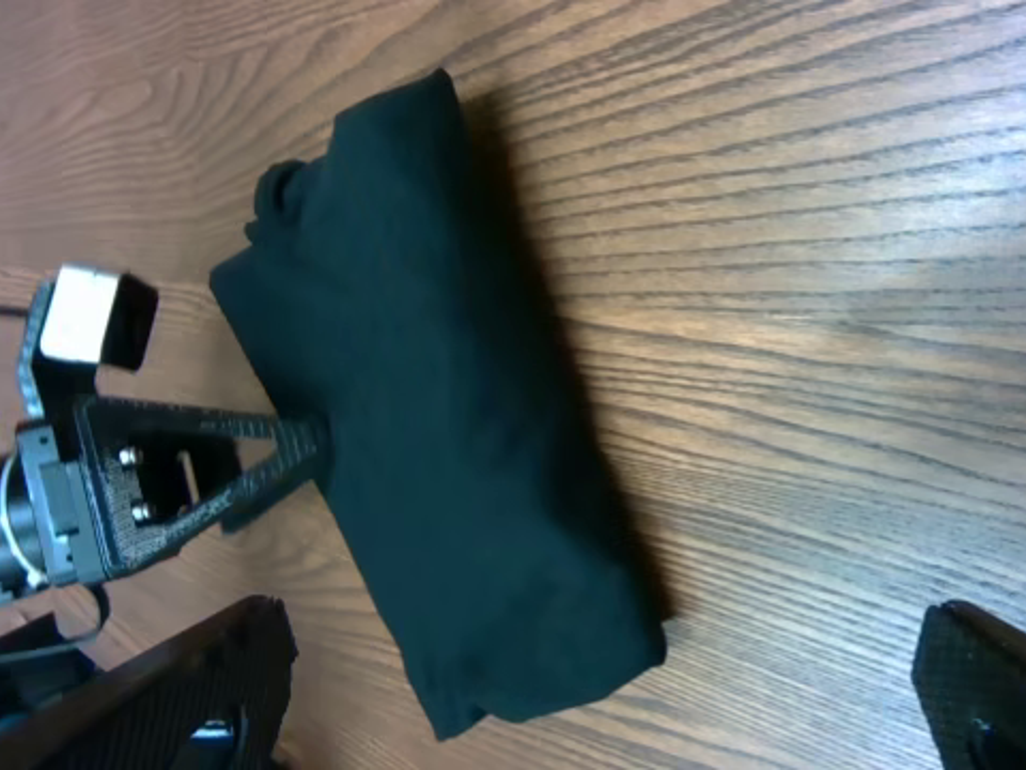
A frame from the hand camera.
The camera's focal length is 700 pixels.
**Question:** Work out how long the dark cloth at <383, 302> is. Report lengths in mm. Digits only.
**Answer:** 237

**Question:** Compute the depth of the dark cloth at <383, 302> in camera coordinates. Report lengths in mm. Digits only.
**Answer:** 260

